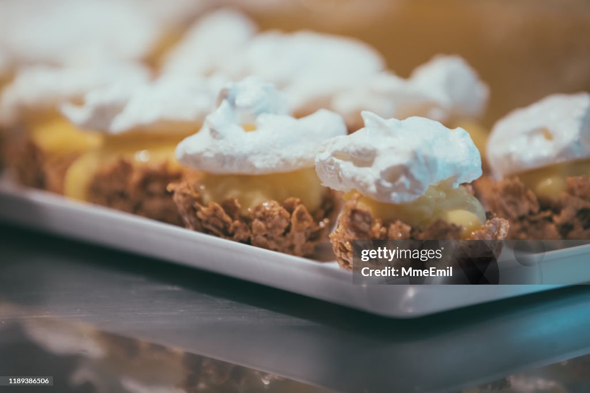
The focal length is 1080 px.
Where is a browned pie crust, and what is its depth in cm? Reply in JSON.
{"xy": [398, 230], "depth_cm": 28.3}
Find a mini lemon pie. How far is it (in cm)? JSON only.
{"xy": [404, 184], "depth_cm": 27.4}
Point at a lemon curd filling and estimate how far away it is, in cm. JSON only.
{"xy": [432, 210], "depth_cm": 28.7}
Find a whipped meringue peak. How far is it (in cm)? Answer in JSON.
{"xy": [260, 141], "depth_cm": 31.3}
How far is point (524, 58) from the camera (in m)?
0.437
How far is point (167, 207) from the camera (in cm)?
36.2
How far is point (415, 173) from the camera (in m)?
0.273
